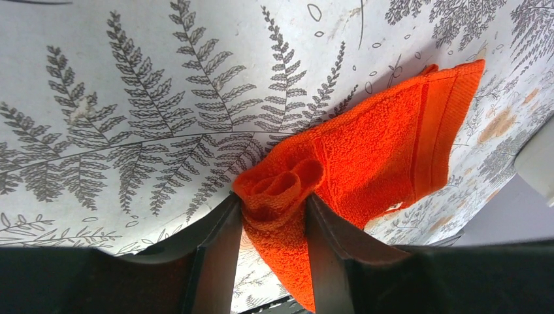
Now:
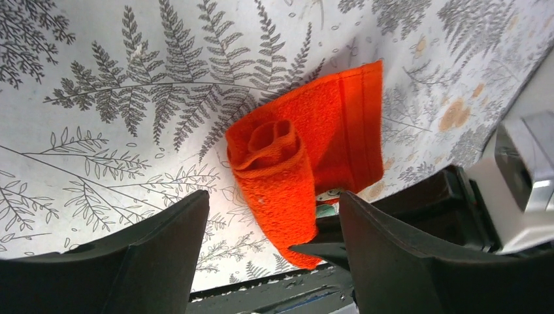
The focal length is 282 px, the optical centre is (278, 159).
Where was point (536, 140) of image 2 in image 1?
out of view
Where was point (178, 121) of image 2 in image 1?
[155, 183]
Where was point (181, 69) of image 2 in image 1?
[154, 122]
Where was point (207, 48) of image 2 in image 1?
[192, 92]
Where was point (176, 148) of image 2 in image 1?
[155, 213]
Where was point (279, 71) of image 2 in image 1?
[296, 107]
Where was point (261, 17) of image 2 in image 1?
[274, 42]
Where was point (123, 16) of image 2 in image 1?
[48, 61]
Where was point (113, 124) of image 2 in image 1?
[58, 202]
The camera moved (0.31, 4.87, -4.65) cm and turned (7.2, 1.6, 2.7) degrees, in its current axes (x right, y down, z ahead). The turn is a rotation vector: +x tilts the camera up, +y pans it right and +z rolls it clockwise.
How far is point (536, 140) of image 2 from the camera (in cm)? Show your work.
In image 1: out of view, so can't triangulate
Estimated depth ≈ 13.6 cm
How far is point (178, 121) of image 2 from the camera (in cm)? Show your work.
In image 1: (155, 183)
Lens distortion: small
With the camera's turn undone = (155, 183) rotated by (-7.2, -1.6, -2.7) degrees = (145, 226)
Shift in y = 226 − 121 = 105 px
Pixels from centre = 226 − 159 = 67 px
Depth = (focal length × move down − pixels from centre × move ahead) ÷ shift = (282 × 4.87 − 67 × (-4.65)) ÷ 105 = (1373.34 − (-311.55)) ÷ 105 = 1684.89 ÷ 105 = 16.0 cm
